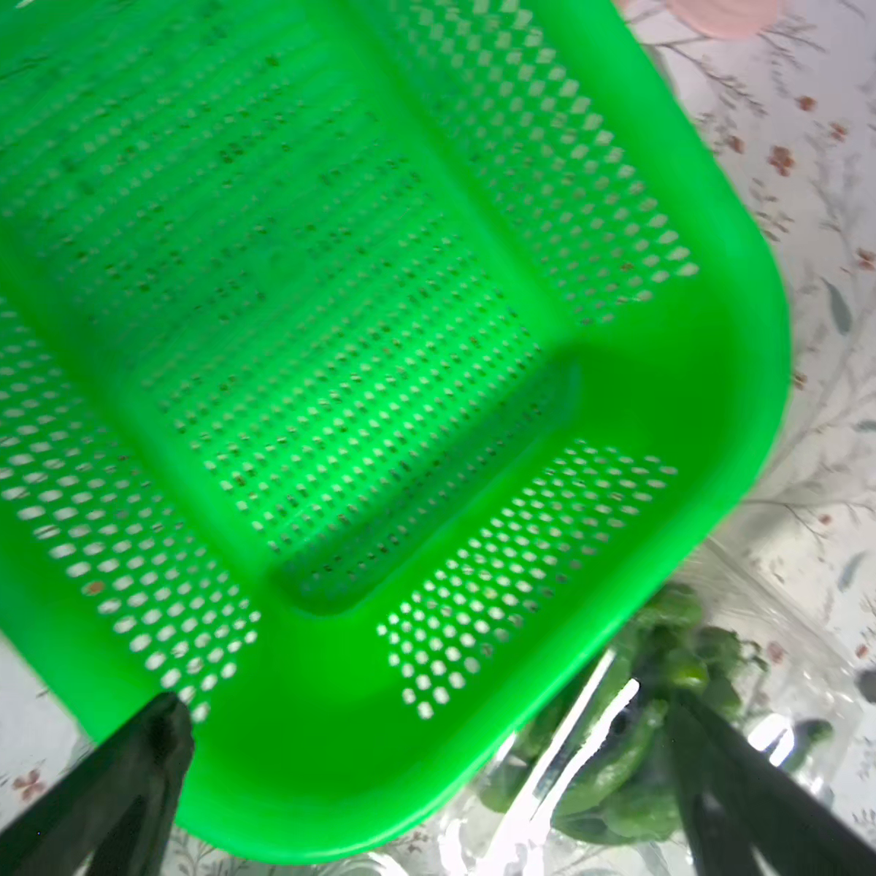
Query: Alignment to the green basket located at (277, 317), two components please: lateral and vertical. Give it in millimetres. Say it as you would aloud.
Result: Seventy millimetres left and twenty-seven millimetres up
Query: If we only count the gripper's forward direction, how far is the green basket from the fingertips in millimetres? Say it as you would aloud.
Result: One hundred eighty millimetres
